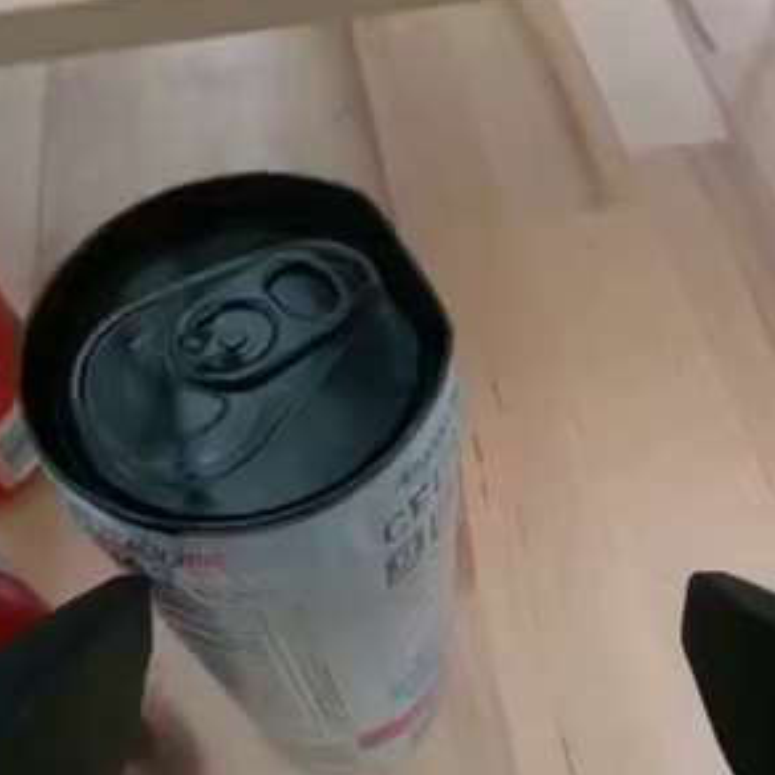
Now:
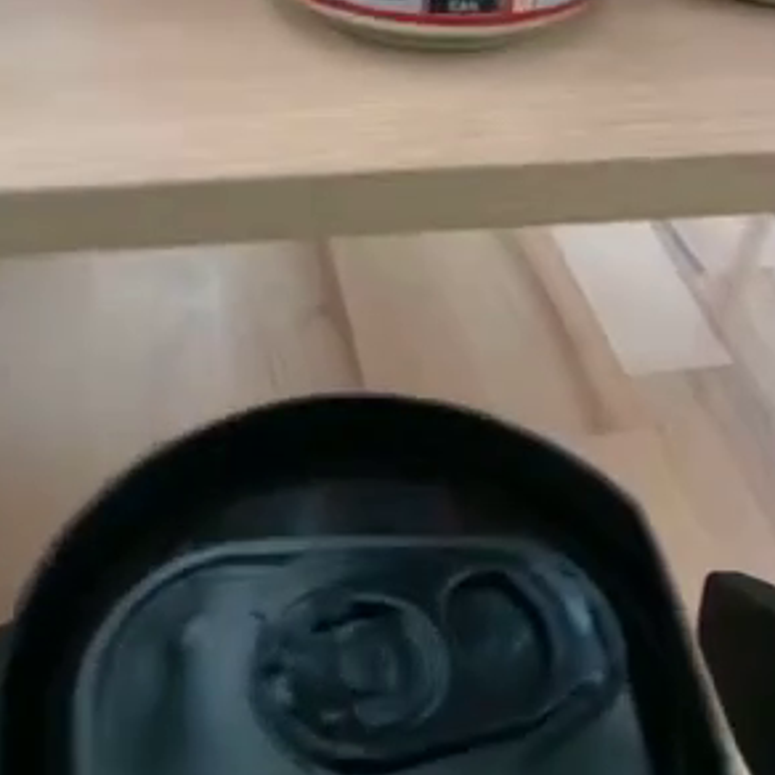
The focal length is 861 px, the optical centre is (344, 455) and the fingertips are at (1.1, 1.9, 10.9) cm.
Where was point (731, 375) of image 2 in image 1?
[728, 150]
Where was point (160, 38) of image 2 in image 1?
out of view
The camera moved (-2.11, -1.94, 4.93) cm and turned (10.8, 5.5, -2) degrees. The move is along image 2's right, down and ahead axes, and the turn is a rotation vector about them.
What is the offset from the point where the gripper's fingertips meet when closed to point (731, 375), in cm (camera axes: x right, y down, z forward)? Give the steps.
Match in image 1: (728, 150)
Lens distortion: small
Without the rotation = (728, 150) rotated by (-10.8, -5.5, 2) degrees = (625, 342)
Parallax in x = 625 - 731 = -106 px
Pixels from centre = 625 - 344 = 281 px
Depth = (focal length · move right - pixels from centre · move ahead) / parallax = (861 · (-2.11) - 281 · 4.93) / (-106) = (-1816.71 - 1385.33) / (-106) = -3202.04 / (-106) = 30.2 cm
Right of the camera = (x - centre x) · depth / focal length = (731 - 344) · 30.2 / 861 = 13.6 cm
Down from the camera = (y - centre y) · depth / focal length = (375 - 455) · 30.2 / 861 = -2.8 cm
Offset = (right, down, depth) - fingertips = (13.6, -2.8, 30.2) - (1.1, 1.9, 10.9) = (12.5, -4.7, 19.3) cm
Between the fingers? no
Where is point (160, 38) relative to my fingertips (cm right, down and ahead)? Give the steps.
Match in image 1: out of view, so can't triangulate
Depth by eye ≈ 15.1 cm
Right of the camera = (x - centre x) · depth / focal length = (160 - 344) · 15.1 / 861 = -3.2 cm
Down from the camera = (y - centre y) · depth / focal length = (38 - 455) · 15.1 / 861 = -7.3 cm
Offset = (right, down, depth) - fingertips = (-3.2, -7.3, 15.1) - (1.1, 1.9, 10.9) = (-4.3, -9.2, 4.2) cm
Between the fingers? no
